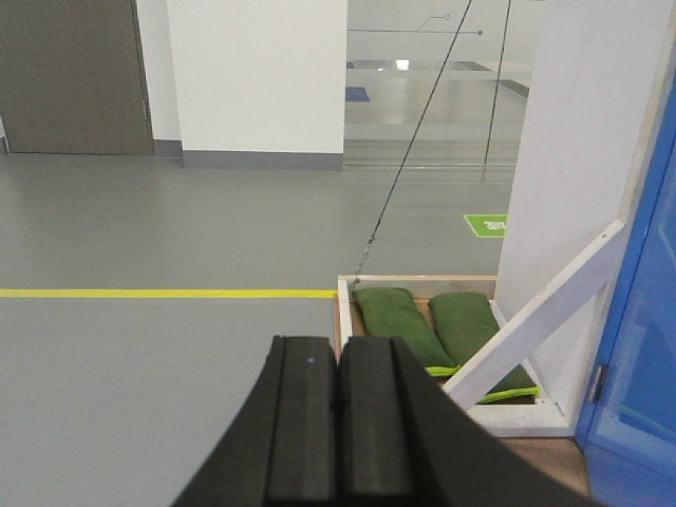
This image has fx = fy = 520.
The depth of the surface at <120, 58> is 10.4 ft.
The distance from the camera to the surface at <131, 189> is 9.4 ft.
Between the surface at <247, 111> and the surface at <601, 43>, the nearer to the camera turns out to be the surface at <601, 43>.
The actual distance between the surface at <247, 111> and the surface at <131, 189> is close to 2.6 ft.
The scene depth at the surface at <430, 378> is 0.3 ft.
distance from the surface at <110, 89> to the surface at <601, 43> is roughly 9.6 ft
From the viewpoint of this photo, the surface at <110, 89> is 10.7 ft away.
Relative to the camera, the surface at <127, 17> sits at a depth of 10.1 ft.
